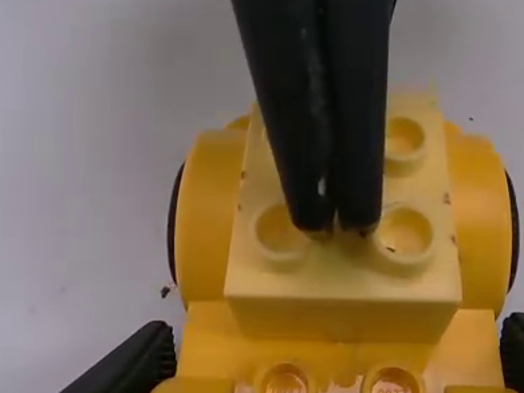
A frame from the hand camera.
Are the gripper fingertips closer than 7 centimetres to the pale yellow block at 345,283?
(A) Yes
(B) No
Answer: A
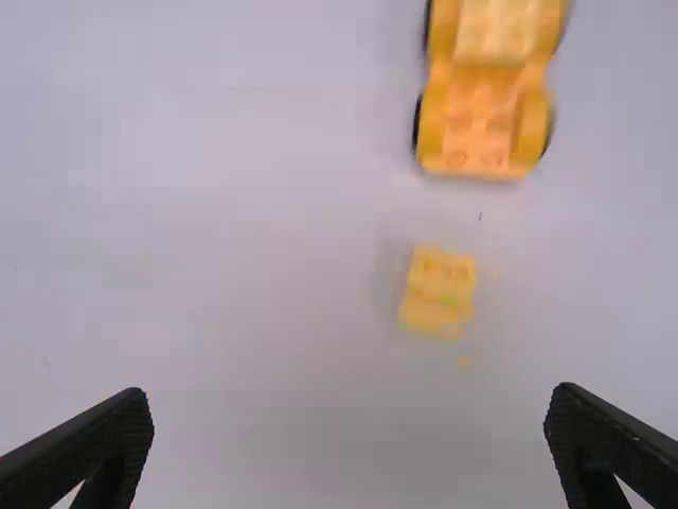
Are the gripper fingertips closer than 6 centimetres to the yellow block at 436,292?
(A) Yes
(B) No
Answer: B
